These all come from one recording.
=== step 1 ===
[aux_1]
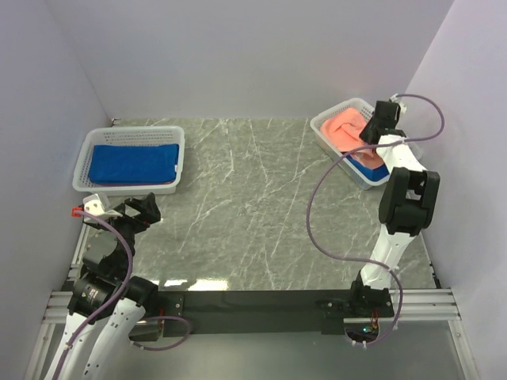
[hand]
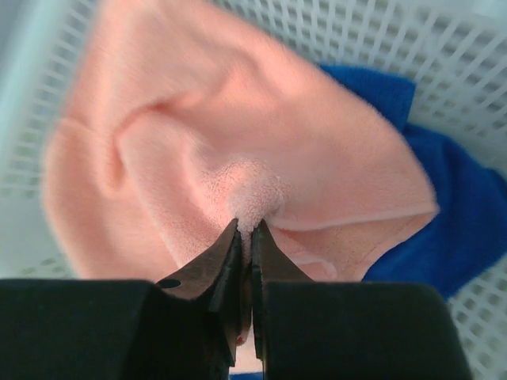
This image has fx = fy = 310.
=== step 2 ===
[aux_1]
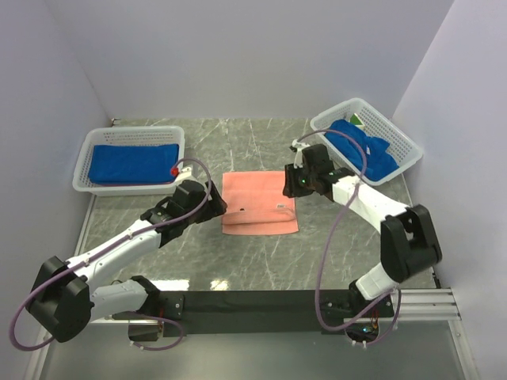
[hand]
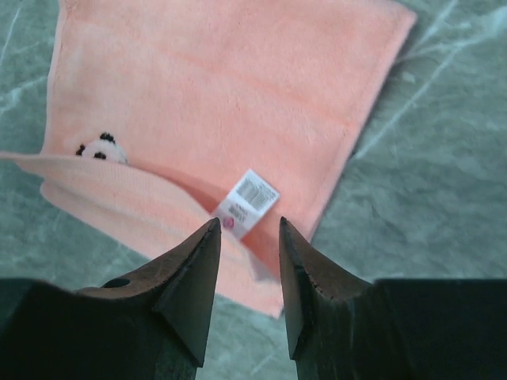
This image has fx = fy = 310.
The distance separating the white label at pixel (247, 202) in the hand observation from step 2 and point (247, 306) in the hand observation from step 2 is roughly 9.1 centimeters.
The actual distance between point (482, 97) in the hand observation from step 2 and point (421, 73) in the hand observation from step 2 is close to 3.8 centimeters.
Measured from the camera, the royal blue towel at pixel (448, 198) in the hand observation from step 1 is 20.4 centimeters away.
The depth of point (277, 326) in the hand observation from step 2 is 25.6 centimeters.
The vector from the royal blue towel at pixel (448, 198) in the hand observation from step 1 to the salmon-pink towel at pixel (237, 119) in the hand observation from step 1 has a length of 15.0 centimeters.
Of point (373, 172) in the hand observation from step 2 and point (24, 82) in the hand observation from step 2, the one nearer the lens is point (373, 172) in the hand observation from step 2.
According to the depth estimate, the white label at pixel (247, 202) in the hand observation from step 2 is 23.2 centimeters from the camera.
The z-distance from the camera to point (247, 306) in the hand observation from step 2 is 25.7 centimeters.
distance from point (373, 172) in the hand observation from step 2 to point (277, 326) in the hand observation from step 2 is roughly 14.7 centimeters
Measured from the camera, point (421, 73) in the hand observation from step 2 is 19.4 centimeters away.
